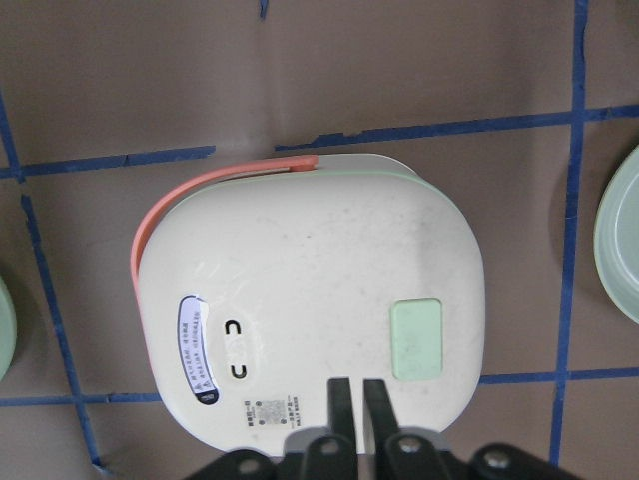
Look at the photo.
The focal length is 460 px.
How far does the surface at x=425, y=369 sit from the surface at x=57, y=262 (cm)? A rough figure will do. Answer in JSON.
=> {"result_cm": 36}
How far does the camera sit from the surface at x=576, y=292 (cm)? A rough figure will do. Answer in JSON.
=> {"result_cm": 41}
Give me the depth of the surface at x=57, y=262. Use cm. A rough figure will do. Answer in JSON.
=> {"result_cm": 43}
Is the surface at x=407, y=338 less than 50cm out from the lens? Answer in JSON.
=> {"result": true}
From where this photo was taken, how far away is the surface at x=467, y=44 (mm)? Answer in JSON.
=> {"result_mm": 359}
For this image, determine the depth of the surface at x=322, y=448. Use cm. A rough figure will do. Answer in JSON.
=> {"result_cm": 11}
